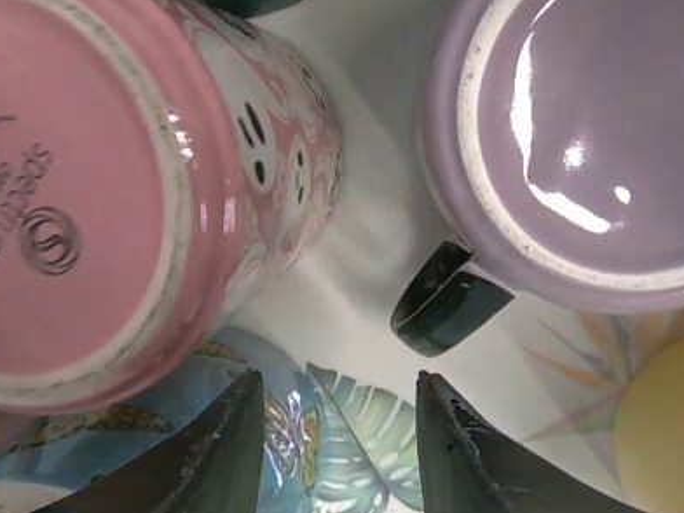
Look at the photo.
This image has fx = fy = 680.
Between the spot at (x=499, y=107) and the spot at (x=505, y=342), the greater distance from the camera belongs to the spot at (x=505, y=342).
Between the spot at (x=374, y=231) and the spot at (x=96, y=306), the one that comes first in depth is the spot at (x=96, y=306).
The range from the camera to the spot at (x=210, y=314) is 0.124 metres.
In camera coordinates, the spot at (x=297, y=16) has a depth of 0.219 metres.
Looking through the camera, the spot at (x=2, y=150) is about 0.118 metres away.
